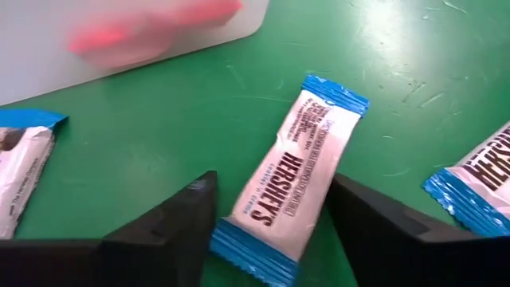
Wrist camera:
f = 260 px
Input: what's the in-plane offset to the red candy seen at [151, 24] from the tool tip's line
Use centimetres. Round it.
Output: Left: 6 cm, up: 7 cm.
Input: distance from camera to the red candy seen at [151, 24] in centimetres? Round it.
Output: About 12 cm.
